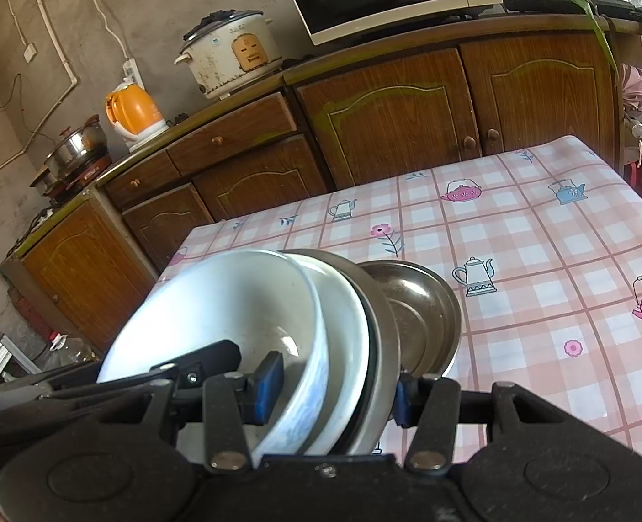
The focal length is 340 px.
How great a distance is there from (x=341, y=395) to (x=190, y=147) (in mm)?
877

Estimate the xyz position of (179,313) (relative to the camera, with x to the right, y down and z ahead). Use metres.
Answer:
(-0.075, 0.027, 0.168)

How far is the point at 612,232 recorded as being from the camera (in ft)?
1.02

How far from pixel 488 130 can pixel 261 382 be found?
754mm

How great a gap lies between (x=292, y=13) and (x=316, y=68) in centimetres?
54.9

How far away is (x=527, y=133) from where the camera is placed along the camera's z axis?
0.63 meters

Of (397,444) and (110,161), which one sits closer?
(397,444)

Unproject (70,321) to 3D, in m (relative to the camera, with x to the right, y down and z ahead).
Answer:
(-1.005, 0.225, 1.073)

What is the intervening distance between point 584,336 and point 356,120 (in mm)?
634

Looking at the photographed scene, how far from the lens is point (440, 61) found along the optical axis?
0.59m

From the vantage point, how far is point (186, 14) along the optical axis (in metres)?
0.99

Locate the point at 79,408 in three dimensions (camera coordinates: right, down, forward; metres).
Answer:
(-0.086, 0.050, 0.089)

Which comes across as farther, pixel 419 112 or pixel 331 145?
pixel 331 145

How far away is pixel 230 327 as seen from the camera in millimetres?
169

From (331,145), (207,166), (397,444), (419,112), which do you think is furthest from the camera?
(207,166)

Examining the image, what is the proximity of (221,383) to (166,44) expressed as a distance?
148.7cm

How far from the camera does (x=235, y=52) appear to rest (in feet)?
2.61

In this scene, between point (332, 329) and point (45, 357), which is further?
point (45, 357)

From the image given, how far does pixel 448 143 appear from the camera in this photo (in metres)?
0.70

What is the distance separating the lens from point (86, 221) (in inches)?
39.19

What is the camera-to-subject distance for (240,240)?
66.9cm

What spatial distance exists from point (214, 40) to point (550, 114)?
86.9cm

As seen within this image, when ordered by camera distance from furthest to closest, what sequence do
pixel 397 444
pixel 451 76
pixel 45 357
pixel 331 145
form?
1. pixel 45 357
2. pixel 331 145
3. pixel 451 76
4. pixel 397 444
